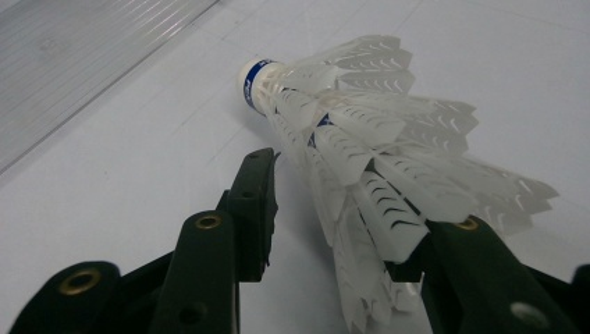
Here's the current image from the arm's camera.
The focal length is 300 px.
**Question:** camera to the surface at [512, 142] distance pls
Use cm. Round it.
**Answer:** 13 cm

**Question:** Distance of the surface at [64, 164] from the lens (cm)? Round it.
**Answer:** 16 cm

**Question:** Has the surface at [240, 110] got more than 30 cm of space between it and the camera?
**Answer:** no

**Question:** How far does the surface at [575, 259] lie from the point of view of this shot (cm)? Round it.
**Answer:** 11 cm

